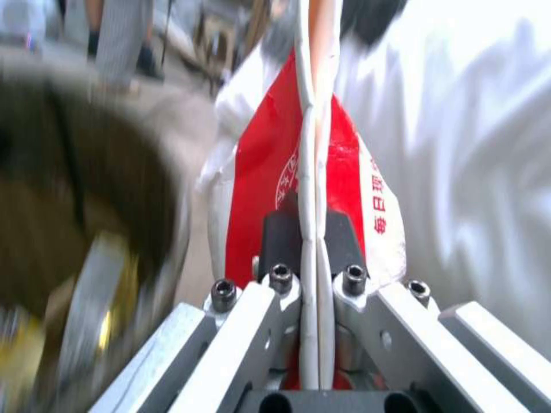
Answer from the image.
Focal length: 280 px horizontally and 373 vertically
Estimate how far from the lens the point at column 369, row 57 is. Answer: 0.380 m
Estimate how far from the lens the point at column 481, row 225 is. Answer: 0.231 m
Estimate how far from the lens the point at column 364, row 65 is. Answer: 0.385 m
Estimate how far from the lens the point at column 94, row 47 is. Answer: 1.540 m
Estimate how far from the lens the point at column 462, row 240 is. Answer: 0.238 m
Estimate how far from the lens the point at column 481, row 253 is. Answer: 0.226 m
